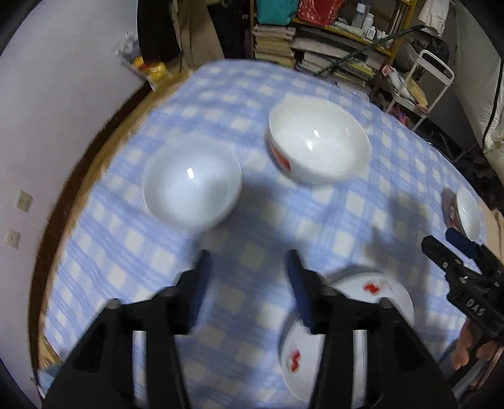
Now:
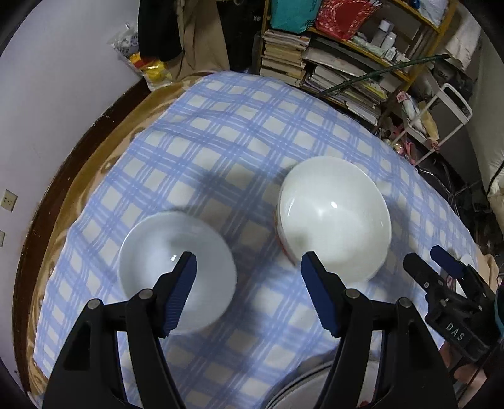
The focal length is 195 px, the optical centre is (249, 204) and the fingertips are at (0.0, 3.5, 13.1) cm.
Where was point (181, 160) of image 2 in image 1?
[192, 121]
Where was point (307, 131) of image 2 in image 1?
[294, 92]
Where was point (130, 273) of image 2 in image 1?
[154, 198]
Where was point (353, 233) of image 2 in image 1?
[342, 159]
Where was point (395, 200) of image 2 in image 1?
[379, 138]
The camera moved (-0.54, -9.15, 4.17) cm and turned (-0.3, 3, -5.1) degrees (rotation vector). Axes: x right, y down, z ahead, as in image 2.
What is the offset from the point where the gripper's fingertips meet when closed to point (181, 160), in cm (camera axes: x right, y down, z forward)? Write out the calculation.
Same point in image 1: (192, 121)
Lens distortion: too large to triangulate
Depth ≈ 23.8 cm
Right of the camera ≈ -8.9 cm
Down from the camera ≈ -5.7 cm
From the fingertips = (right, down, depth) − fingertips = (-8.9, -5.7, 23.8) − (0.0, 3.5, 13.1) = (-8.9, -9.2, 10.7) cm
Between the fingers? no
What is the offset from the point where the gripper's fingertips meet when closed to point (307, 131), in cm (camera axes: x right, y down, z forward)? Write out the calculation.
Same point in image 1: (294, 92)
Lens distortion: too large to triangulate
Depth ≈ 27.5 cm
Right of the camera ≈ 8.9 cm
Down from the camera ≈ -11.3 cm
From the fingertips = (right, down, depth) − fingertips = (8.9, -11.3, 27.5) − (0.0, 3.5, 13.1) = (8.9, -14.8, 14.4) cm
Between the fingers? no
